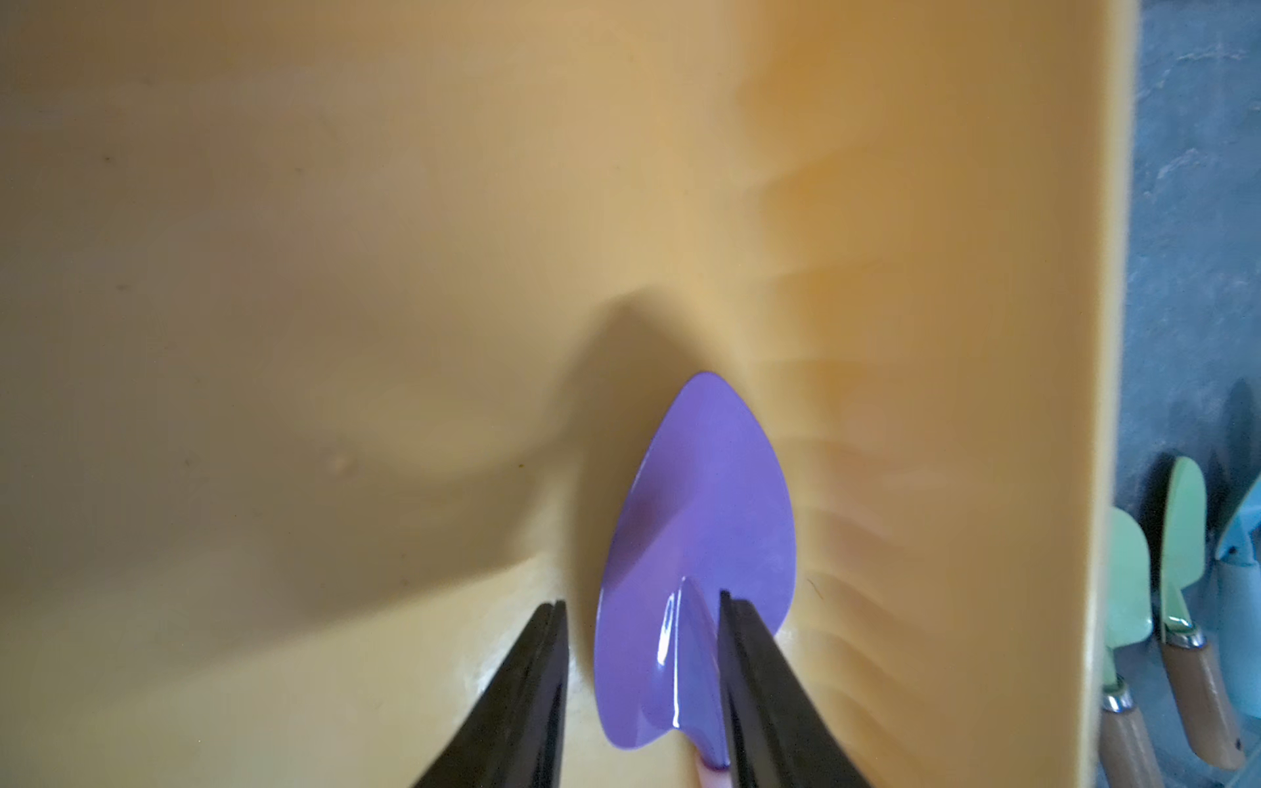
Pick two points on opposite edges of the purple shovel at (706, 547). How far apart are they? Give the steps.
Actual span ≈ 9.0 cm
Endpoints: (660, 735), (743, 402)
Span in pixels = √((743 − 660)² + (735 − 402)²) = 343 px
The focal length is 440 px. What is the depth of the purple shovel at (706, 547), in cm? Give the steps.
Distance from the camera = focal length × actual span ÷ span in pixels = 440 × 9.0 ÷ 343 = 11.5 cm
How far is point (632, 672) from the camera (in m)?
0.116
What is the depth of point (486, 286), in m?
0.095
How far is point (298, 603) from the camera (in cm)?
9.1
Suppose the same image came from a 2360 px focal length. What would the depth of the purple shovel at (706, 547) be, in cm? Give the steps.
Distance from the camera = focal length × actual span ÷ span in pixels = 2360 × 9.0 ÷ 343 = 61.9 cm
